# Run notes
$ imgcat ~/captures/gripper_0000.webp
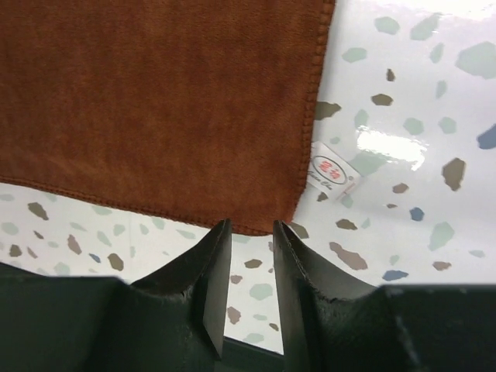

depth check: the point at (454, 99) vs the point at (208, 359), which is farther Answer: The point at (454, 99)
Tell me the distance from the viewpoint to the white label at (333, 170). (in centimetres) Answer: About 18.3 cm
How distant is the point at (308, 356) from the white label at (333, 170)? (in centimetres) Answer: About 13.2 cm
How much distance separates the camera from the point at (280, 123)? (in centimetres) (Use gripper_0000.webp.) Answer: About 17.1 cm
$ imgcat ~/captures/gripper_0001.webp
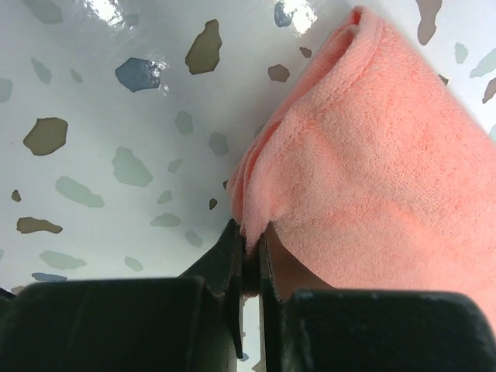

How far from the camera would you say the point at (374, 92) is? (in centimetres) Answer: About 11.3 cm
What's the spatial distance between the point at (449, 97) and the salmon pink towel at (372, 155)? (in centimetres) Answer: About 3.8 cm
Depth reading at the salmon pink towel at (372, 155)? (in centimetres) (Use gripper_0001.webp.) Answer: About 12.5 cm
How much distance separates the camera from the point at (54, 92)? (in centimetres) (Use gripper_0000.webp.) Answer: About 19.5 cm
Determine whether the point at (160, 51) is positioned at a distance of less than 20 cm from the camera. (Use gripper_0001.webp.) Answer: Yes
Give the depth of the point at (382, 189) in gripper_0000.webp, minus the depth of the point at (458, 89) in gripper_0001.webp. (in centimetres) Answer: 5.5 cm
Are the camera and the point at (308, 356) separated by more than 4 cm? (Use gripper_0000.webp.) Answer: Yes
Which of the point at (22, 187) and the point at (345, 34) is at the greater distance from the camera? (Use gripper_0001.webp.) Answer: The point at (22, 187)
